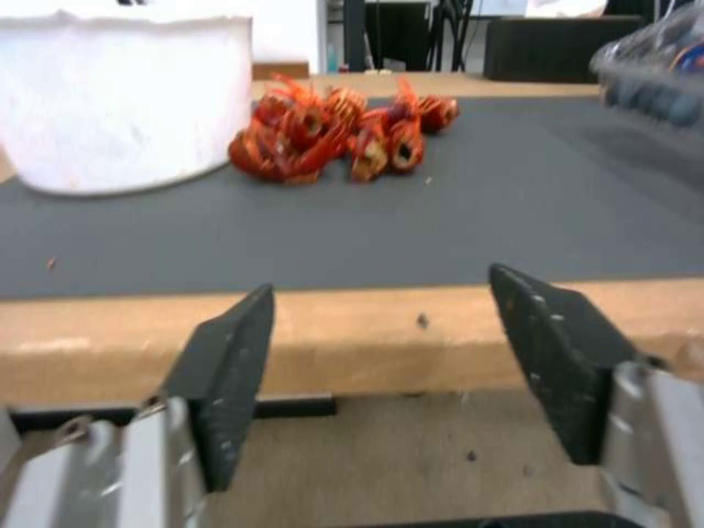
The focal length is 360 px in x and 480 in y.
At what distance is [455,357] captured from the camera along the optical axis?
151mm

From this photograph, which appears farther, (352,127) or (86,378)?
(352,127)

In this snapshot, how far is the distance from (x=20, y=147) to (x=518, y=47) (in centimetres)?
68.0

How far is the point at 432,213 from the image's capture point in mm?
231

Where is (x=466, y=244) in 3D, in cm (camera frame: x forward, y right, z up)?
(20.3, 6.7, 1.2)

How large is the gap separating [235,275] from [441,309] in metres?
0.10

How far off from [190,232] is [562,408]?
20.0 cm

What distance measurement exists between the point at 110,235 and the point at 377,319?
0.17 meters

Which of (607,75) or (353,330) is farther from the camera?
(607,75)

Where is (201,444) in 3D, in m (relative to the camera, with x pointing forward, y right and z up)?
(0.085, -0.035, -0.031)

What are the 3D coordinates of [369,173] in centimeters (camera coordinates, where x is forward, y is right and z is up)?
(26.9, 1.6, 5.6)

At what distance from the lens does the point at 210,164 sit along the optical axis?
282 millimetres

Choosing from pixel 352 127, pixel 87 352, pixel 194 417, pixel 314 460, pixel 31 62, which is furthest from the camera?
pixel 314 460

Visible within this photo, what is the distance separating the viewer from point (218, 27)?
246 mm

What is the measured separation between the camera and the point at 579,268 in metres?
0.18

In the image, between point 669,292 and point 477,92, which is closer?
point 669,292

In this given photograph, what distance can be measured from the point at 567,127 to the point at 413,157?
0.742 feet

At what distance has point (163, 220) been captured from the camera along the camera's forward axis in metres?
0.23

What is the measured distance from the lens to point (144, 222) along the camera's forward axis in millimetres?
225

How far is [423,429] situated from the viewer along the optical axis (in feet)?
3.38

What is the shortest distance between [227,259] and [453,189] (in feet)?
0.53

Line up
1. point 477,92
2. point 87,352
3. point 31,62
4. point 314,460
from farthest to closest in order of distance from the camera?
point 314,460 → point 477,92 → point 31,62 → point 87,352

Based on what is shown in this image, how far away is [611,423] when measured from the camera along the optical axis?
3.27 inches
